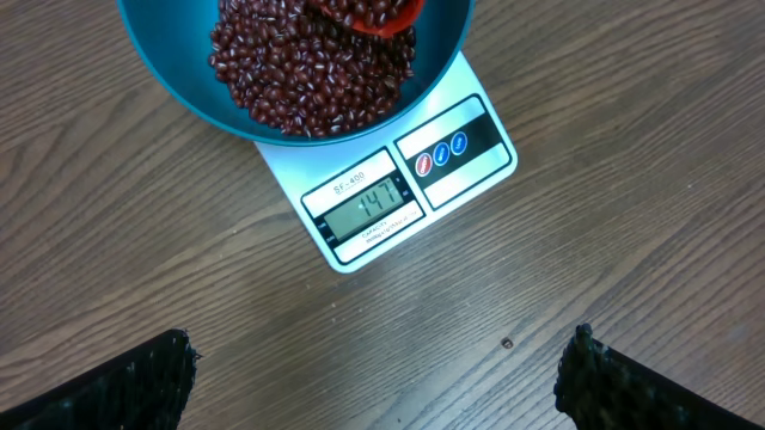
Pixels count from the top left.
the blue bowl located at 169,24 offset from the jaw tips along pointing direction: 16 centimetres.
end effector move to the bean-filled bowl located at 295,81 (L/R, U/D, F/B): 5 centimetres left, 4 centimetres up and 16 centimetres forward.
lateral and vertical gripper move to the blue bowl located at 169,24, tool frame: 11 centimetres left and 7 centimetres up.
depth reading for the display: 27 centimetres.
